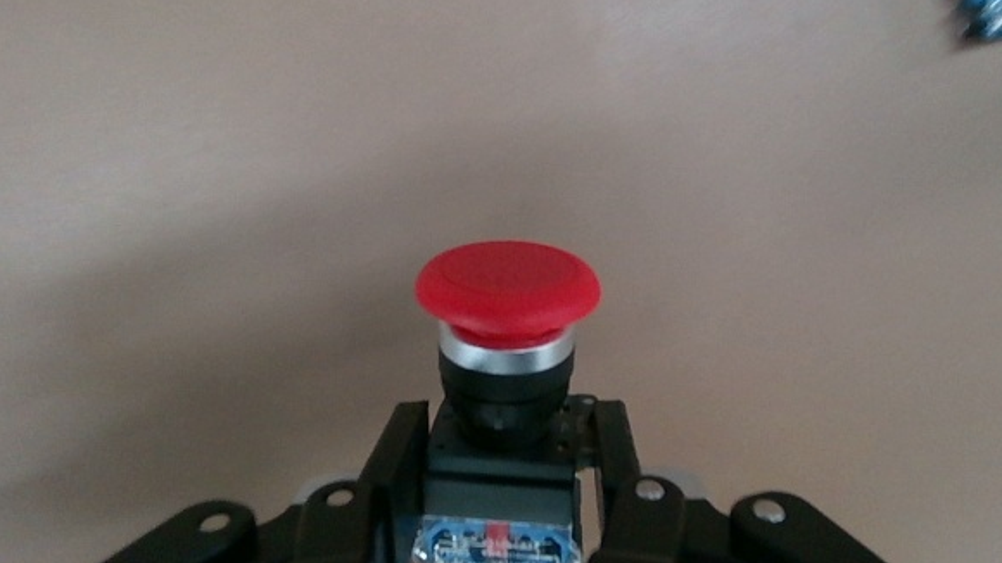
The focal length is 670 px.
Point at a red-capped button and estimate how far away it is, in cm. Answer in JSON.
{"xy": [505, 294], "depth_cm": 13.7}
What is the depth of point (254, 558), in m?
0.106
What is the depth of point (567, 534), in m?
0.145
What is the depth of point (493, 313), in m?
0.133
